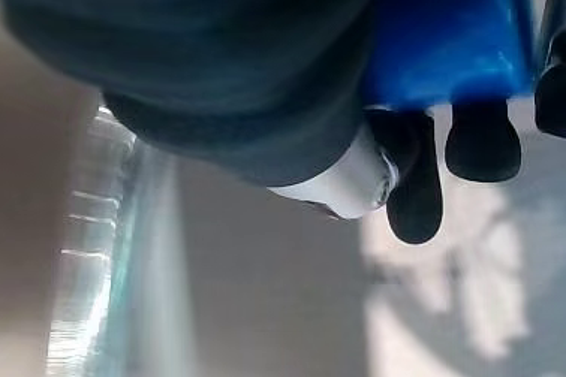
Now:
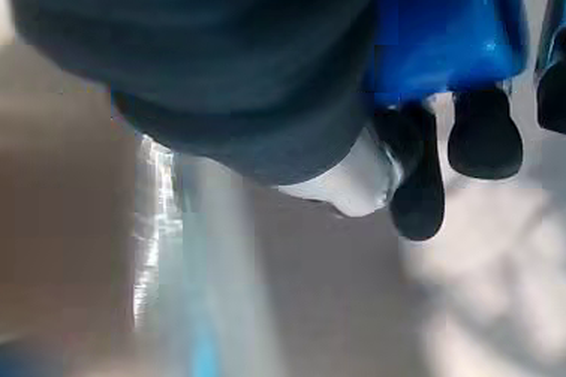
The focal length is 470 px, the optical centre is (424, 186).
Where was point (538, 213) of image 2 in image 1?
[492, 214]
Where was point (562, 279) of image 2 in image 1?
[507, 283]
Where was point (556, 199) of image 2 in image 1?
[512, 202]
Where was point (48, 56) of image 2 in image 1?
on the gripper
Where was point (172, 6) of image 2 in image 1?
on the gripper
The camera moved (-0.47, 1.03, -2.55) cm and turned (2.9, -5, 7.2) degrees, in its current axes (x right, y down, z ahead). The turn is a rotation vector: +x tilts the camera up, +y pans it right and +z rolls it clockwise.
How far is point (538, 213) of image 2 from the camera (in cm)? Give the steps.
In image 1: (492, 214)
Lens distortion: small
Corrected for the turn = (492, 214) rotated by (-2.9, 5, -7.2) degrees = (539, 227)
Parallax in y = 227 - 213 = 14 px
Pixels from centre = 227 - 186 = 41 px
Depth = (focal length × move down - pixels from centre × move ahead) / parallax = (470 × 1.03 - 41 × (-2.55)) / 14 = (484.1 - (-104.55)) / 14 = 588.65 / 14 = 42.0 cm
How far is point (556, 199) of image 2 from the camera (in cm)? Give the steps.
In image 1: (512, 202)
Lens distortion: small
Corrected for the turn = (512, 202) rotated by (-2.9, 5, -7.2) degrees = (558, 212)
Parallax in y = 212 - 199 = 13 px
Pixels from centre = 212 - 186 = 26 px
Depth = (focal length × move down - pixels from centre × move ahead) / parallax = (470 × 1.03 - 26 × (-2.55)) / 13 = (484.1 - (-66.3)) / 13 = 550.4 / 13 = 42.3 cm
